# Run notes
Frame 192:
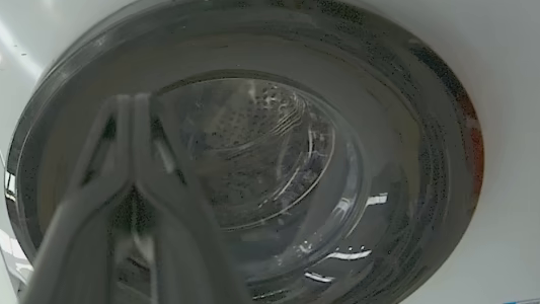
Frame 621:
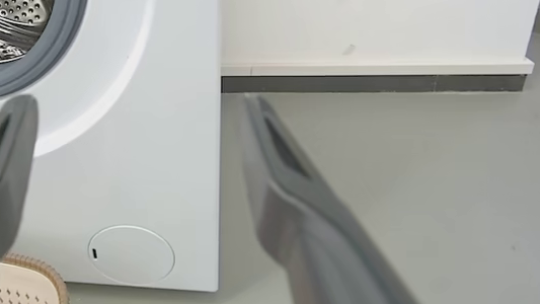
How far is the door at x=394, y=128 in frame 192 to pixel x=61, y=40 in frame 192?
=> Estimated: 12.9 inches.
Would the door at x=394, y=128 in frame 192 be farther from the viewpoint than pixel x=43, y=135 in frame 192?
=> yes
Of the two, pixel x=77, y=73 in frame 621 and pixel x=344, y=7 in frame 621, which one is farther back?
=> I think pixel x=344, y=7 in frame 621.
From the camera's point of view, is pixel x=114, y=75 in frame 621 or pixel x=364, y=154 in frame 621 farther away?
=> That would be pixel x=364, y=154 in frame 621.
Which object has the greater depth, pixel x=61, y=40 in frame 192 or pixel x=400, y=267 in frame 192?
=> Pixel x=400, y=267 in frame 192 is farther.
